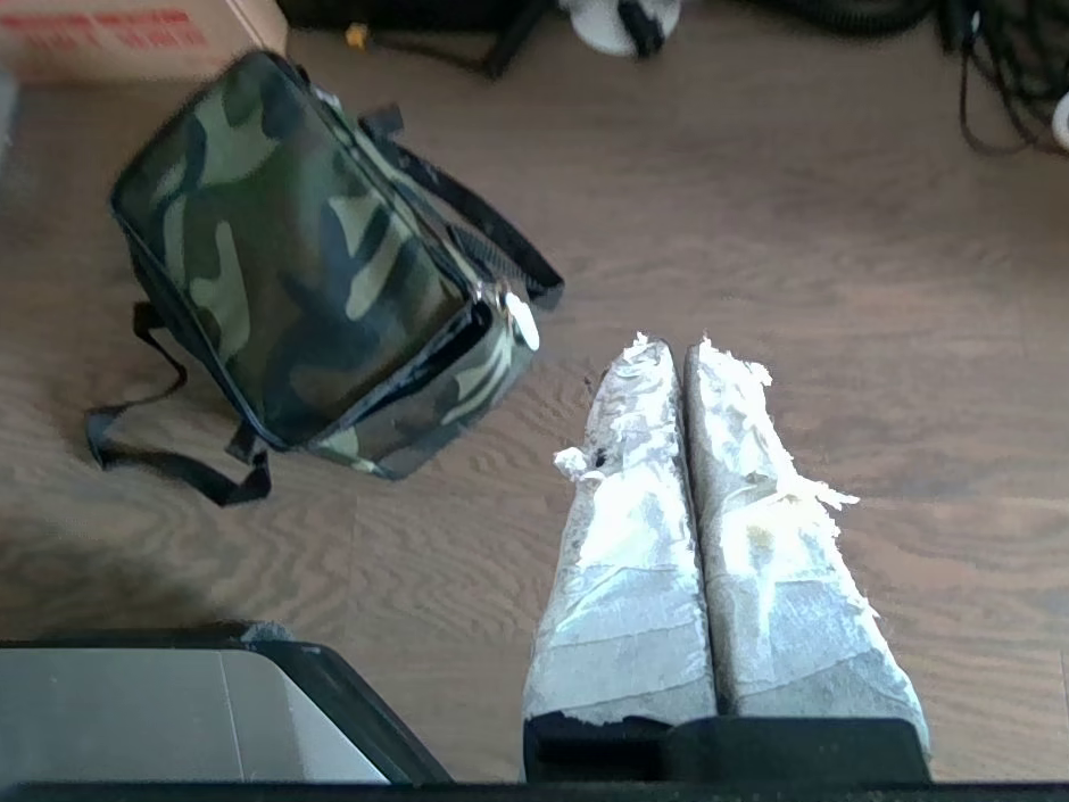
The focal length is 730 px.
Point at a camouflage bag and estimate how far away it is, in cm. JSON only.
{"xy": [325, 288], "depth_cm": 53.7}
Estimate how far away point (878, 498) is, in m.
0.648
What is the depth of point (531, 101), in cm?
77.4
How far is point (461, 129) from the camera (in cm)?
77.0
